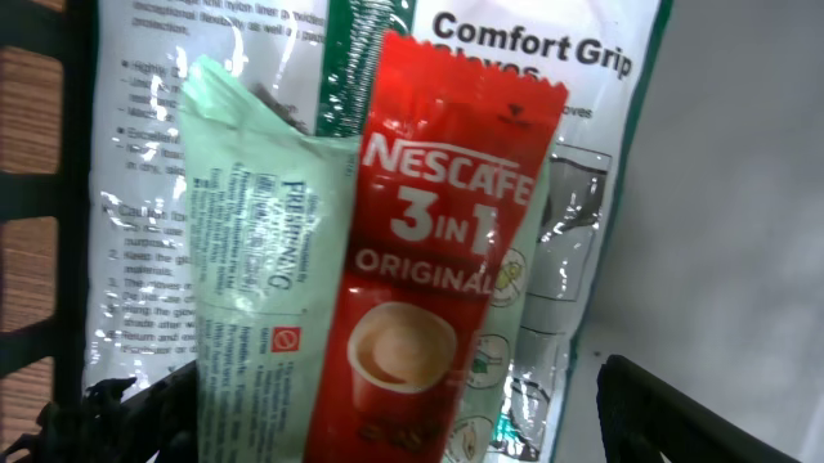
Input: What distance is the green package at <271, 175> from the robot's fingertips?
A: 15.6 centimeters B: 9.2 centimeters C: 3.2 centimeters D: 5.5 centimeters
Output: D
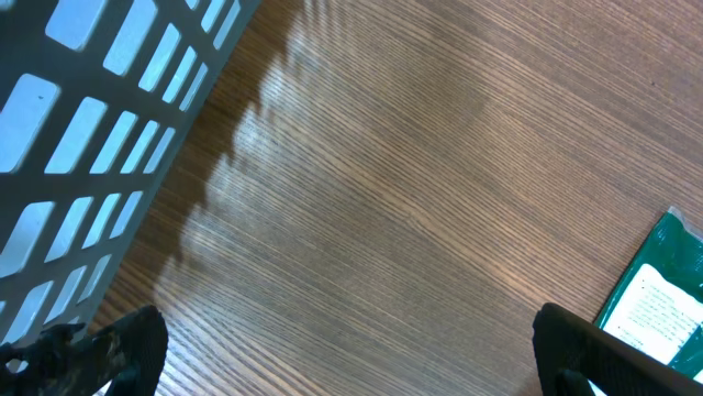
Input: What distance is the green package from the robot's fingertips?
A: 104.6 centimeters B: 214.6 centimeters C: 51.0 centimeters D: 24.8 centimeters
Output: D
